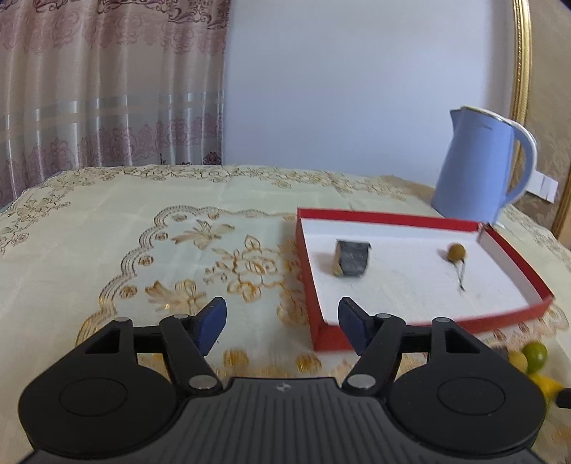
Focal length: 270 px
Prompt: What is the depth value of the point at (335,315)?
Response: About 8.8 inches from the camera.

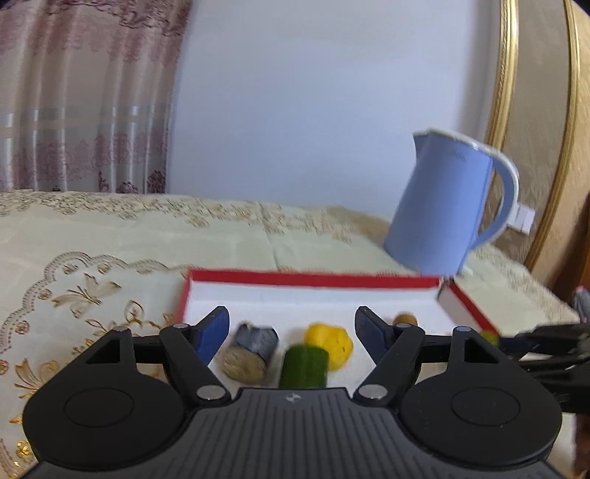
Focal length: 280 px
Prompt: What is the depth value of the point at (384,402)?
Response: About 2.2 inches from the camera.

